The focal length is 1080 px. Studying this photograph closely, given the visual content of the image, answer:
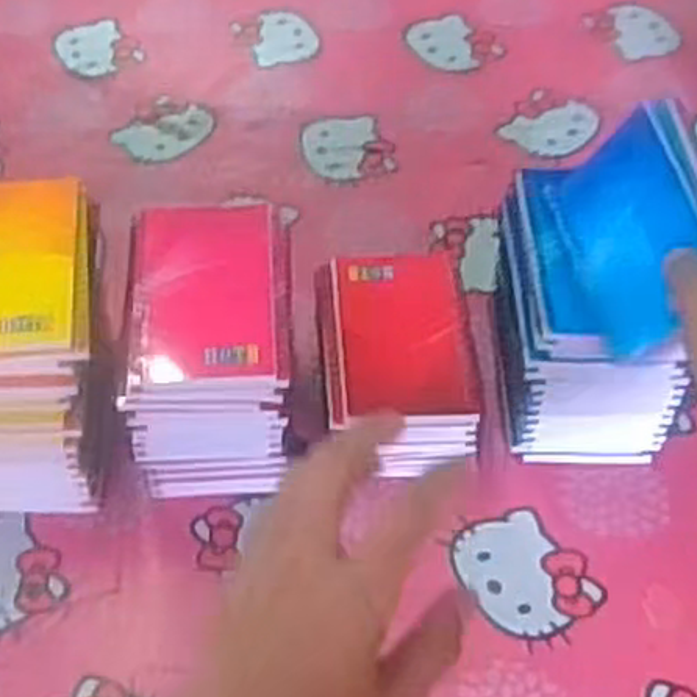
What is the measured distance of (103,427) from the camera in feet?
2.282

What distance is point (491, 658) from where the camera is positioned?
635mm

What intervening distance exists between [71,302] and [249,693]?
293 millimetres

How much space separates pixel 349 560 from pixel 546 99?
634mm

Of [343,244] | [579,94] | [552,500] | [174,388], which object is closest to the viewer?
[174,388]

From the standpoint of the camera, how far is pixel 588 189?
0.621 metres

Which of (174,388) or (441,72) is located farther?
(441,72)

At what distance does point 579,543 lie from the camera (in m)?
0.685

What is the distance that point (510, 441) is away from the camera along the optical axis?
2.366 ft

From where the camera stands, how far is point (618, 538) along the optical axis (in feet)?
2.261

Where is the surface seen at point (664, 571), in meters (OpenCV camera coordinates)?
(0.190, 0.134, 0.678)

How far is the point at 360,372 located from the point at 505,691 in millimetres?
201

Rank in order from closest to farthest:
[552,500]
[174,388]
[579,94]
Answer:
[174,388] → [552,500] → [579,94]

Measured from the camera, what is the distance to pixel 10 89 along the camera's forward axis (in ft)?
3.114

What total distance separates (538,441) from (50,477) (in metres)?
0.312

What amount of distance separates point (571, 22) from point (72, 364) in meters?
0.633

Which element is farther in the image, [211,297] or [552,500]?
[552,500]

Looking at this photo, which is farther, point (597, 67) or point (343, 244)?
point (597, 67)

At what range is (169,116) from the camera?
0.919 meters

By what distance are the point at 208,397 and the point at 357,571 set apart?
8.67 inches

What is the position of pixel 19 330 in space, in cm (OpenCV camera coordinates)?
(-18.2, -1.0, 58.8)

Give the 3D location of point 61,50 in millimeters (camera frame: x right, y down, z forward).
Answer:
(-265, -275, 978)

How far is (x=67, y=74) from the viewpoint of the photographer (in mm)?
957
